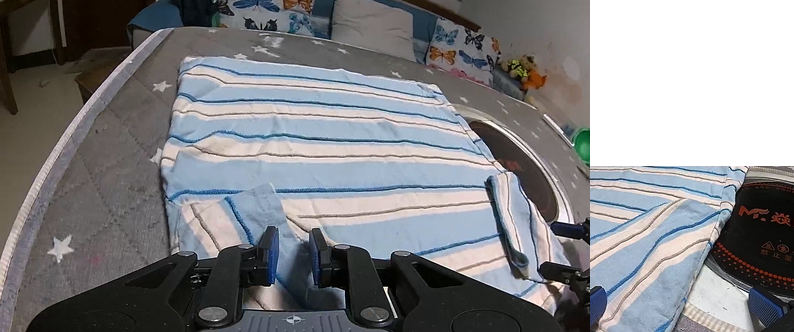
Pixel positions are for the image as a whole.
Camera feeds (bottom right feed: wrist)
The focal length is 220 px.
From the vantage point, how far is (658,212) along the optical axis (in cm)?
21.6

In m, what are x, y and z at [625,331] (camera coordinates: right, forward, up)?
(-0.040, 0.124, -0.050)

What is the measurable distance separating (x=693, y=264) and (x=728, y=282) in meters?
0.034

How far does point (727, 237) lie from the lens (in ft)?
0.711

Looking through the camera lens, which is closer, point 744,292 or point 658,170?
point 744,292

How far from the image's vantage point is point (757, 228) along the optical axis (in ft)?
0.748

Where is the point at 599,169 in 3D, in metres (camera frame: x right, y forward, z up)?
(-0.165, 0.354, 0.142)

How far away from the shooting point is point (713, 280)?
17.5 cm

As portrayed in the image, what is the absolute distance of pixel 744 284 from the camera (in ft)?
0.560

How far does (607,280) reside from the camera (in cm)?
16.0

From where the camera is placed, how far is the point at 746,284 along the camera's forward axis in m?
0.171

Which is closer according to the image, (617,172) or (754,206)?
(754,206)

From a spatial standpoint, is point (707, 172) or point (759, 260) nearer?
point (759, 260)

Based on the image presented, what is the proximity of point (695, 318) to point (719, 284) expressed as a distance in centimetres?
3.7

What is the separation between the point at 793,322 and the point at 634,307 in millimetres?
97

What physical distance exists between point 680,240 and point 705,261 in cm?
2.9

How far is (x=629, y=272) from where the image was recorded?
167mm

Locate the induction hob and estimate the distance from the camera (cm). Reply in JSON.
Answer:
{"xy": [793, 240], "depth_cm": 21.2}
